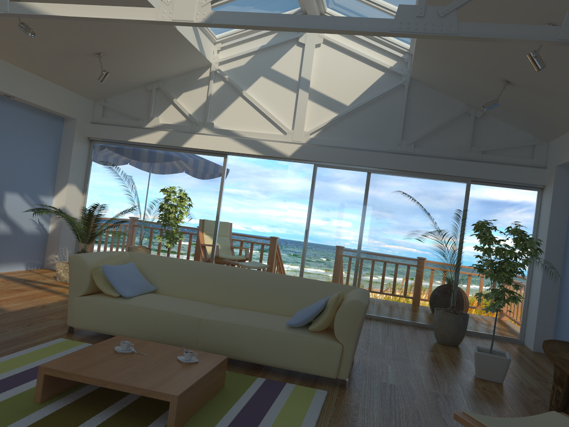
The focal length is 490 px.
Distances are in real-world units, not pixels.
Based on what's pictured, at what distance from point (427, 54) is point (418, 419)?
398 centimetres

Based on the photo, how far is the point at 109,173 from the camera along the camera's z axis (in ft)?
24.5

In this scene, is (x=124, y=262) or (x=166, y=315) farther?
(x=124, y=262)

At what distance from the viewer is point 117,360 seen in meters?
2.87

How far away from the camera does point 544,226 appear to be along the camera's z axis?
5.98 m

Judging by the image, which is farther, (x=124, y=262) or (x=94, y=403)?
(x=124, y=262)

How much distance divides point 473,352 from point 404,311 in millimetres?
1270

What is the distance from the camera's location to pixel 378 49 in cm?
670

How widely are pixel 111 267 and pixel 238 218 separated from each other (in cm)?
939

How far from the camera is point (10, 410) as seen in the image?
2489 millimetres

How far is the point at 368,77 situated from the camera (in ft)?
22.0

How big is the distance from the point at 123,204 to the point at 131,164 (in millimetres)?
614

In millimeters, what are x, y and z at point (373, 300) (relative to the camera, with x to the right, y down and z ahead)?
(1179, 1156, 6553)

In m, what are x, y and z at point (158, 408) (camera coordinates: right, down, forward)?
(-0.70, 1.09, 2.75)

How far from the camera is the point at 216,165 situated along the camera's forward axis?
7.12 m

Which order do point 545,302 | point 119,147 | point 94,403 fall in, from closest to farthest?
point 94,403, point 545,302, point 119,147

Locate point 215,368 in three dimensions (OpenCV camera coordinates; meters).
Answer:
(-0.42, 0.94, 3.00)

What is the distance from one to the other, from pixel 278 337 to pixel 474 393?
63.8 inches

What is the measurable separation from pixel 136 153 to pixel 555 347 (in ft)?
19.5

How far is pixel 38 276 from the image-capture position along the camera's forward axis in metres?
6.45

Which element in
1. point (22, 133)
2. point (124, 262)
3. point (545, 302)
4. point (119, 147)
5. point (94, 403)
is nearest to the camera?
point (94, 403)

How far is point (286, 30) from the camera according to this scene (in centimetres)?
284
